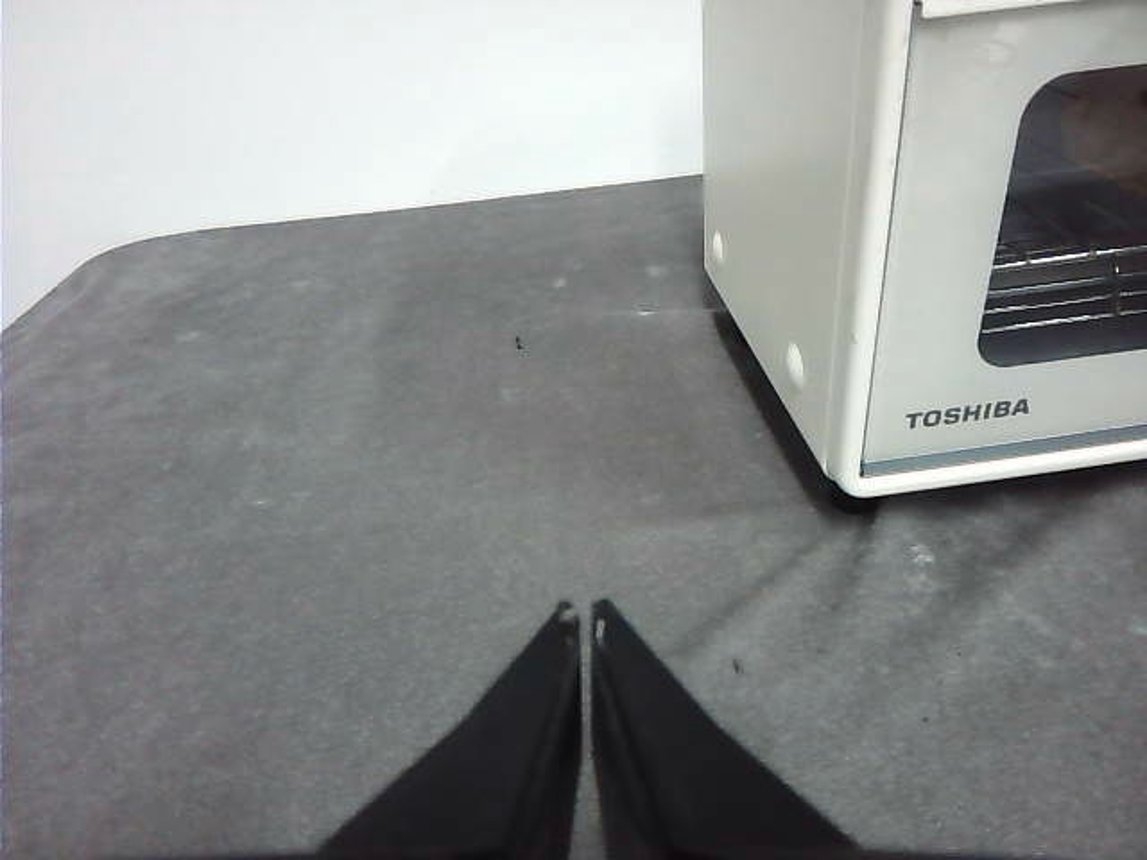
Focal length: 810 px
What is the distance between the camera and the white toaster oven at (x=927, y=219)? 23.1 cm
